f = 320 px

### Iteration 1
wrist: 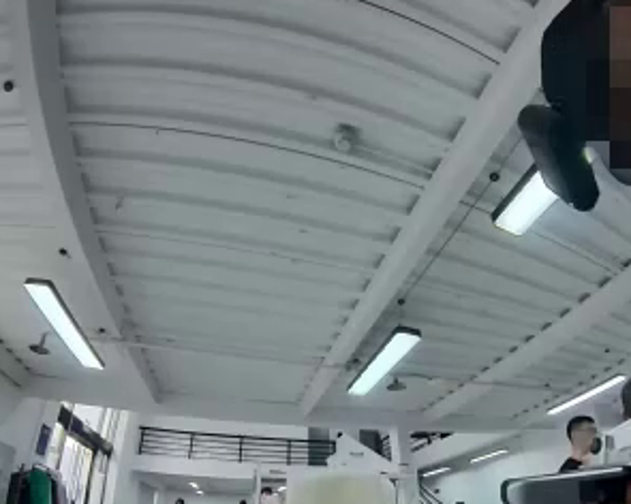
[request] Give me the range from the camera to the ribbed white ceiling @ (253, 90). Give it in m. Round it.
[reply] 1.5 m

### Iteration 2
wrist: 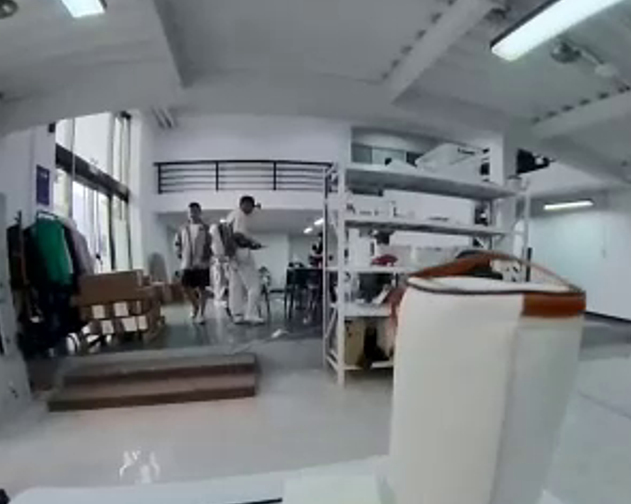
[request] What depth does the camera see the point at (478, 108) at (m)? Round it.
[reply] 3.5 m
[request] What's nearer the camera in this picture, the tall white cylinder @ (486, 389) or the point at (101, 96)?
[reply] The tall white cylinder @ (486, 389)
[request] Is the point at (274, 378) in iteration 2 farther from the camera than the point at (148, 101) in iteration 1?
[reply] Yes
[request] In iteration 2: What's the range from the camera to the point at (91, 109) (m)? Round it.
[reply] 2.9 m
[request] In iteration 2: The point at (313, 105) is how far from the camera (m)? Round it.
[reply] 3.4 m
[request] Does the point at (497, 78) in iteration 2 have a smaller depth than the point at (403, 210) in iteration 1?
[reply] No
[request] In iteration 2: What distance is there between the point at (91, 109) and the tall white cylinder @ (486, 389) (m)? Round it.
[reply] 3.8 m
